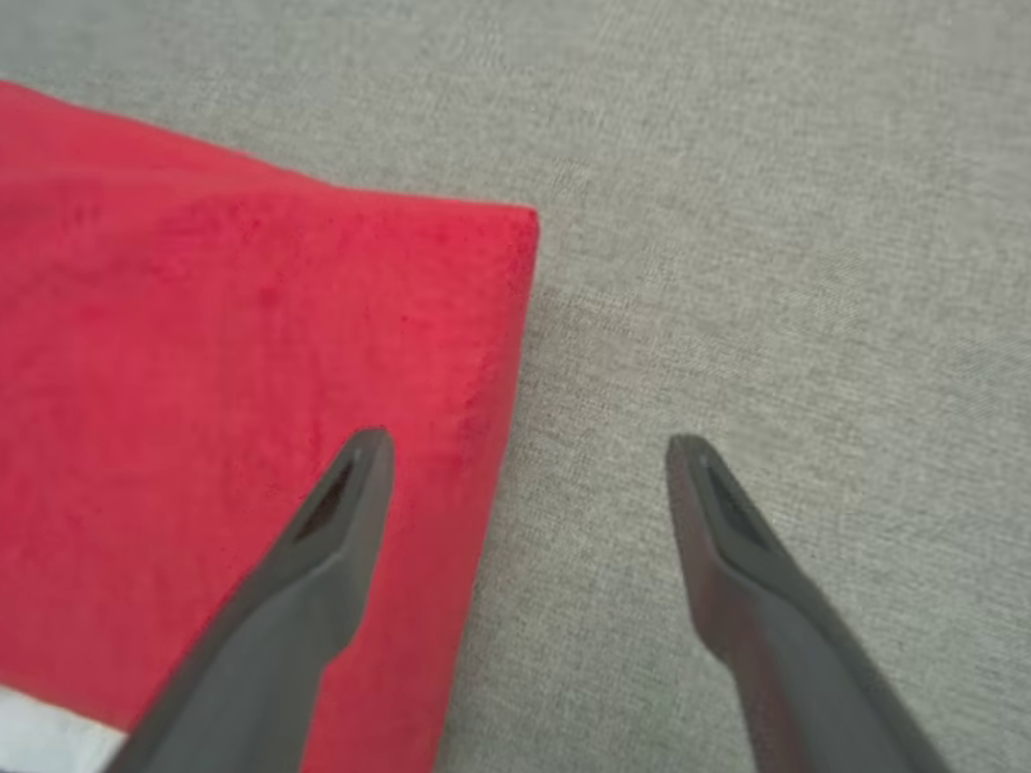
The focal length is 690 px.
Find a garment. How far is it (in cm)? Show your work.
Position in the image: (99, 418)
Endpoints: (9, 685), (144, 124)
Apparent span = √((144 − 9)² + (685 − 124)²) = 577 px
Actual span ≈ 14.1 cm
Depth = focal length × actual span / apparent span = 690 × 14.1 / 577 = 16.9 cm
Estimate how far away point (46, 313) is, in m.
0.17
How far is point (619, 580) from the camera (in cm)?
16.3
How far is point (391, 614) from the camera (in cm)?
14.2
